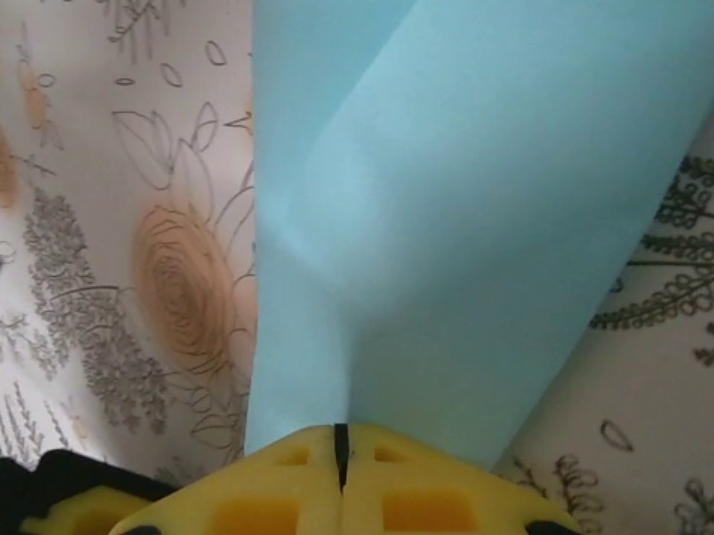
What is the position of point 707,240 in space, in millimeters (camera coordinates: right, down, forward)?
(37, -3, 62)

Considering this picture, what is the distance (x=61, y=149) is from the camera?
157mm

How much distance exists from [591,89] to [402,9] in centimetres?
2.7

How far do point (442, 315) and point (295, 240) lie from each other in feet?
0.085

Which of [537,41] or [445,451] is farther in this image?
[445,451]

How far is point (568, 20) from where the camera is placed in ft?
0.197

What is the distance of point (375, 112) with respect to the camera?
7.5 cm

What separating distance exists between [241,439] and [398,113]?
86mm

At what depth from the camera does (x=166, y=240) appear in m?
0.131

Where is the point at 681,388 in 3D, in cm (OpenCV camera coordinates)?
(3.6, 1.3, 6.8)

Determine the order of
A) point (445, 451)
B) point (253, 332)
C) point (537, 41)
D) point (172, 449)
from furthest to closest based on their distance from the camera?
1. point (172, 449)
2. point (253, 332)
3. point (445, 451)
4. point (537, 41)

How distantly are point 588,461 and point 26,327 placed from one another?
0.196 metres

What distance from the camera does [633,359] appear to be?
0.071 meters

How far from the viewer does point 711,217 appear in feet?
0.203

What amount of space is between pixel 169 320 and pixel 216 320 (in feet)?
0.062

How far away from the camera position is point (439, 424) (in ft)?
0.281

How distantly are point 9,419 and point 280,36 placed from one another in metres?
0.228

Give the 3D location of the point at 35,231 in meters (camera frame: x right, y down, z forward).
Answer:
(-0.102, -0.011, 0.182)

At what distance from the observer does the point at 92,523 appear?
0.119m

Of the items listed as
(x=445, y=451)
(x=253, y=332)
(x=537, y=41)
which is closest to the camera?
(x=537, y=41)

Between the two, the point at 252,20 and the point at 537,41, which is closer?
the point at 537,41

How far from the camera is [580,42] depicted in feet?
0.197
